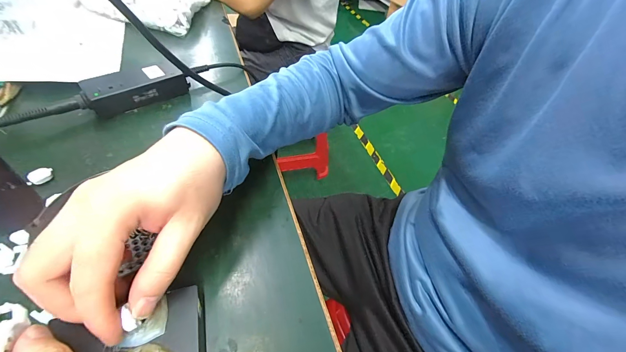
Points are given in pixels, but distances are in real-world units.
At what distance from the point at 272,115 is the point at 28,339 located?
213 mm

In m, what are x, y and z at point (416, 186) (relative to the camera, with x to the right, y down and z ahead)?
(0.590, 0.059, 1.540)

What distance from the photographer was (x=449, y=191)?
327 mm

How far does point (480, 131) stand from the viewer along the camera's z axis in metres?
0.251

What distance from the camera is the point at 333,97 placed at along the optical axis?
13.05 inches

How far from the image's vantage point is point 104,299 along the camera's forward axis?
0.481 feet

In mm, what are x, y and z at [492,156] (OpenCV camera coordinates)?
(159, -17, 241)

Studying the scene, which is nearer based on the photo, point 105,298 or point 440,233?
point 105,298

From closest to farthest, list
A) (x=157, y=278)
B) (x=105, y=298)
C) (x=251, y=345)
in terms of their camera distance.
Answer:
(x=105, y=298)
(x=157, y=278)
(x=251, y=345)

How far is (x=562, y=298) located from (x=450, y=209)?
0.125 m

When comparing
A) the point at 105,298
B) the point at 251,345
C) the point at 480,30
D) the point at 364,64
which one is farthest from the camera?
the point at 364,64

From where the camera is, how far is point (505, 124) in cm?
22.4

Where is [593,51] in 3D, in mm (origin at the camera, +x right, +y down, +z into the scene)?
(169, -75, 163)

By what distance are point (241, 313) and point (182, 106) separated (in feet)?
0.947

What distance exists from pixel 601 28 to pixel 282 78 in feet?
0.801

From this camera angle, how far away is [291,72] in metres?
0.306

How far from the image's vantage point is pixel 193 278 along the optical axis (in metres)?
0.220

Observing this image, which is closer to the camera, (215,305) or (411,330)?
(215,305)

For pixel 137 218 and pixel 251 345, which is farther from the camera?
pixel 251 345

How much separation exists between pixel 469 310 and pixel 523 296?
0.068 metres

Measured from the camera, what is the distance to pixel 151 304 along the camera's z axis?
0.172m

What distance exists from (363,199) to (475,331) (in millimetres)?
276

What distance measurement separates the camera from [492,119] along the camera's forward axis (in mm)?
235
